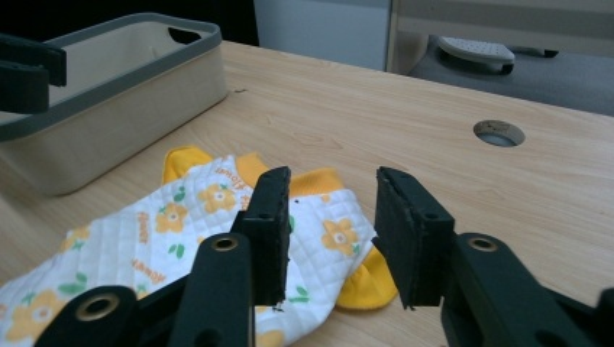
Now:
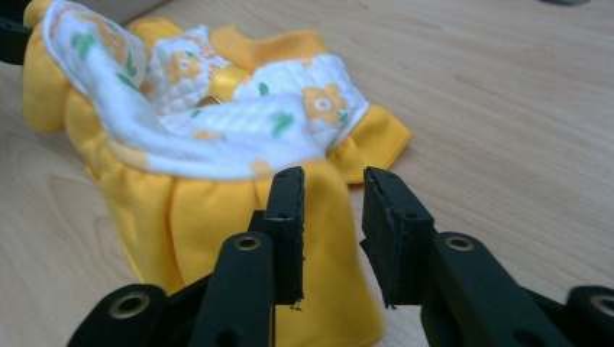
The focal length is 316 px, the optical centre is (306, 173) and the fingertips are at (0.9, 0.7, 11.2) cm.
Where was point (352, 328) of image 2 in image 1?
out of view
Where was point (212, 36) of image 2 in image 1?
[238, 165]
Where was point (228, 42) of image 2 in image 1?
[252, 170]
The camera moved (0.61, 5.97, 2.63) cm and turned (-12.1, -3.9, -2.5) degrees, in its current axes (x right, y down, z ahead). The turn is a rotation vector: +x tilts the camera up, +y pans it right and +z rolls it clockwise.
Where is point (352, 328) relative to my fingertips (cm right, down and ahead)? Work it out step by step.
Same point in image 1: out of view, so can't triangulate
Depth by eye: about 9.9 cm
Right of the camera = (x - centre x) * depth / focal length = (352 - 306) * 9.9 / 316 = 1.4 cm
Down from the camera = (y - centre y) * depth / focal length = (328 - 173) * 9.9 / 316 = 4.9 cm
From the fingertips = (right, down, depth) - fingertips = (1.4, 4.9, 9.9) - (0.9, 0.7, 11.2) = (0.5, 4.2, -1.3) cm
Between the fingers? no
